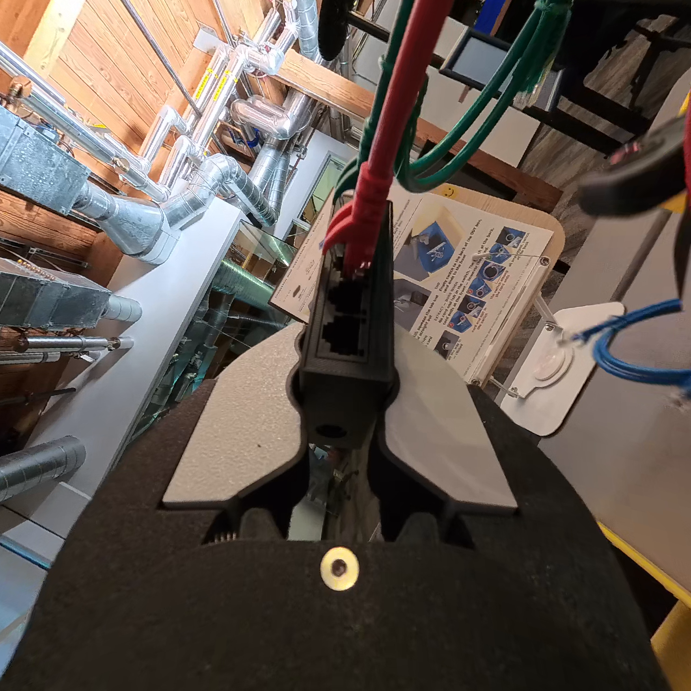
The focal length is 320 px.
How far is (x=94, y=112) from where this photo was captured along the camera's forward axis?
232.9 cm

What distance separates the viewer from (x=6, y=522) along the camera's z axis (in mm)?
2624

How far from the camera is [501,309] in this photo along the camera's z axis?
45.1 centimetres

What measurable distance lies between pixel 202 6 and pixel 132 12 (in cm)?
110.7

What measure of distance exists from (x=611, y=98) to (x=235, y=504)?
4.163 metres

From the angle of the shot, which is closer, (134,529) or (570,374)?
(134,529)

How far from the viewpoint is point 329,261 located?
100 mm

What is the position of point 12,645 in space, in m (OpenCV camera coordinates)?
(-2.153, 1.949, 2.036)

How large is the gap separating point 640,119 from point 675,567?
9.163 ft

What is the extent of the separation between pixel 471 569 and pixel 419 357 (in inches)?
2.50

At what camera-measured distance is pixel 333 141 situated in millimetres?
4103

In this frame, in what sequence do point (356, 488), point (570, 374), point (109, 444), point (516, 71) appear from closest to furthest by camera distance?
point (516, 71)
point (570, 374)
point (109, 444)
point (356, 488)

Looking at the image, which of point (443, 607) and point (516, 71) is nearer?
point (443, 607)

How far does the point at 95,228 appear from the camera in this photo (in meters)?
2.776

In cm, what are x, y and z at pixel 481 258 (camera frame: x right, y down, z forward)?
(20.4, -12.9, 47.6)

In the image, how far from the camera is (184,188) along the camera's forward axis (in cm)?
268.4

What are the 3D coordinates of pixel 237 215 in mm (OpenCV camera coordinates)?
(-949, -1140, 2806)

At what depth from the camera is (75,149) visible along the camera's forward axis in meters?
2.264

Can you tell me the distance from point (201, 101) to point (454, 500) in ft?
11.282

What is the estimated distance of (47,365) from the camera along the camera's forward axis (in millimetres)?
2848

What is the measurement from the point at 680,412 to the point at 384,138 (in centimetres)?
42.2

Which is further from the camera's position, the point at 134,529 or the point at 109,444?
the point at 109,444

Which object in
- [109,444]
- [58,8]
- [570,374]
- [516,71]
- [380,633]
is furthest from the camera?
[109,444]
